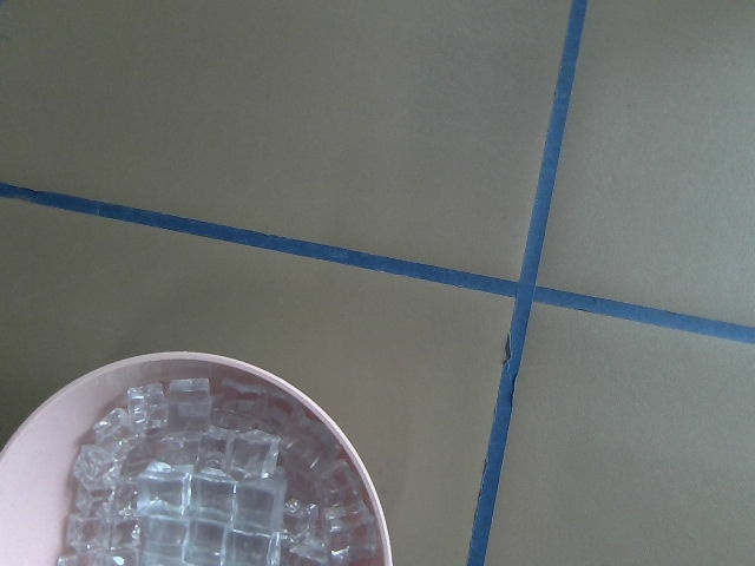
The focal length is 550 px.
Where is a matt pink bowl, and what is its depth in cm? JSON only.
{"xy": [38, 456], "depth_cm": 27.9}
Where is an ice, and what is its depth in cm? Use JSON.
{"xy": [257, 513], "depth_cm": 29.0}
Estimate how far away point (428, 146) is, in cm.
36.1
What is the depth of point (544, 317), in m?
0.345
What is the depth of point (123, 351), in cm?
36.1
